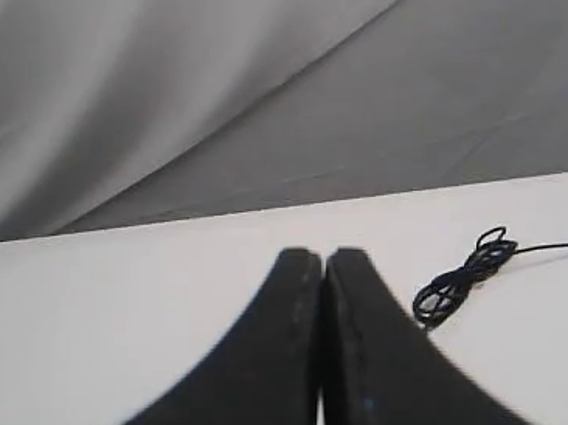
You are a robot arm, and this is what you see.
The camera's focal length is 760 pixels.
How far away does the point at (55, 78) sit from the point where this was shot in inches? -> Approximately 44.9 inches
From the camera, how far is the point at (171, 200) in inches? -> Approximately 49.4 inches
From the camera's point of view, is the point at (488, 371) or the point at (90, 196) farther away? -> The point at (90, 196)
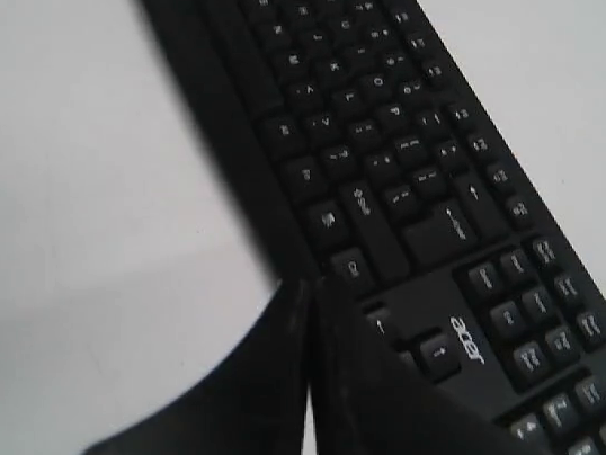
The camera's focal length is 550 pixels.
How far away does the point at (586, 400) sit from the point where this was shot in inches? -> Approximately 9.4 inches
From the camera, how far is the point at (19, 241) in inches? -> Approximately 8.6 inches
From the camera's point of view, is the point at (459, 115) or the point at (246, 242) farther away? -> The point at (459, 115)
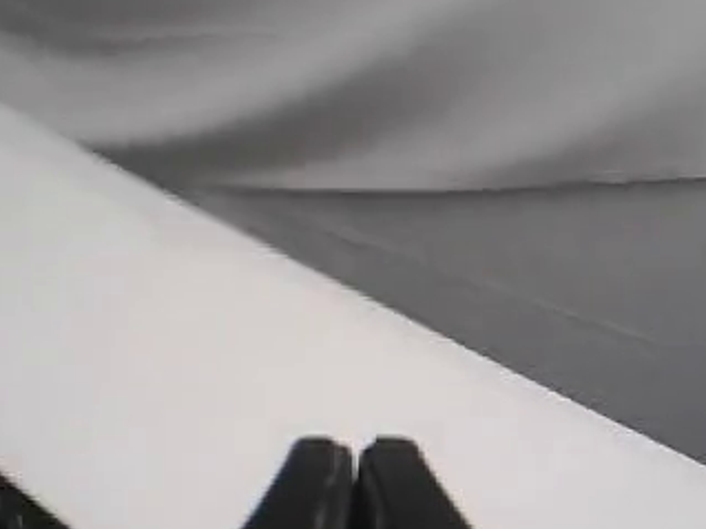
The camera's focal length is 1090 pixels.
How far away does the point at (552, 7) sit from the point where this was shot in inches? -> Approximately 39.8 inches
From the camera, how far is the point at (671, 357) in inches? -> Approximately 42.0 inches
From the camera's point of view, is the point at (417, 98) or the point at (191, 415) farther away? -> The point at (417, 98)
